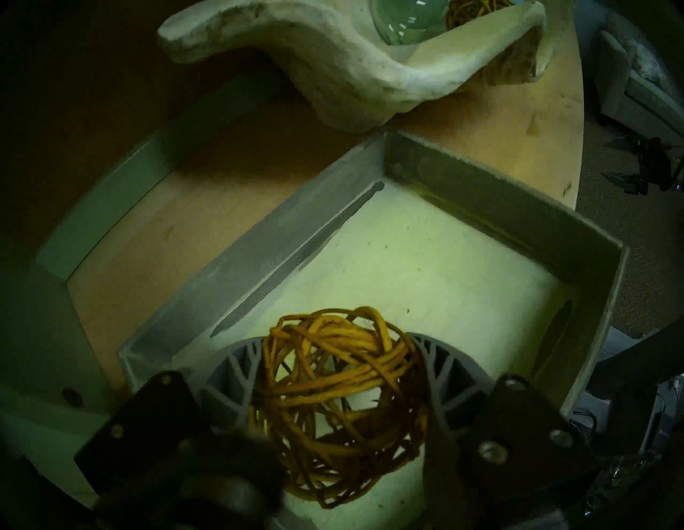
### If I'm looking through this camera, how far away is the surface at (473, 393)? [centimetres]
around 7.4 cm

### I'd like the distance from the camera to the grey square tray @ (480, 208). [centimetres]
around 20.1 cm

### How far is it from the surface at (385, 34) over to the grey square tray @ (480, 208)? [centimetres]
around 24.9 cm

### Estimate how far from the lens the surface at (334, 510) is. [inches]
around 5.0 in

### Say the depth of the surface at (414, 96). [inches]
around 6.4 in

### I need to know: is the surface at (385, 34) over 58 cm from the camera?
no

